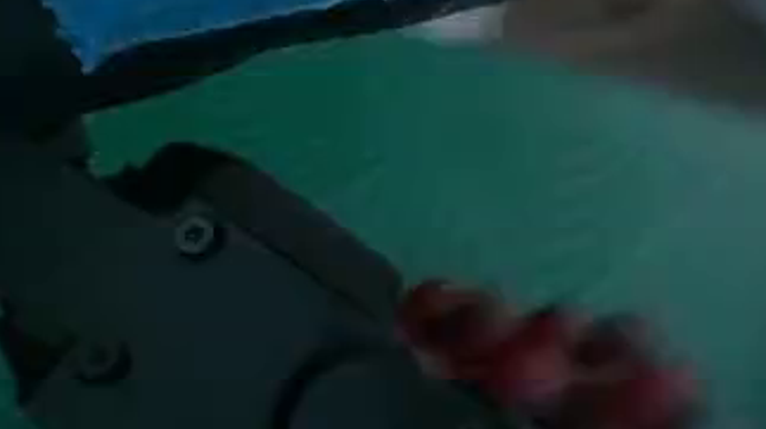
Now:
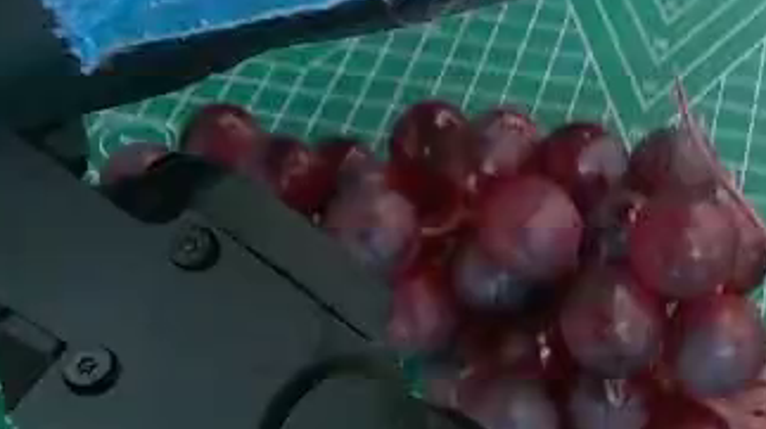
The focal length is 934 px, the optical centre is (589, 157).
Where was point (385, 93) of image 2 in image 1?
hidden
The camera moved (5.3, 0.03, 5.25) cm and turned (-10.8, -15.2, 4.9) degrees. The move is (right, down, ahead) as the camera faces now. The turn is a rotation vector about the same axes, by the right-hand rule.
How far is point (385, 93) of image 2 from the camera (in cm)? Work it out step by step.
In image 1: hidden, so can't triangulate
Estimated depth ~ 25.6 cm
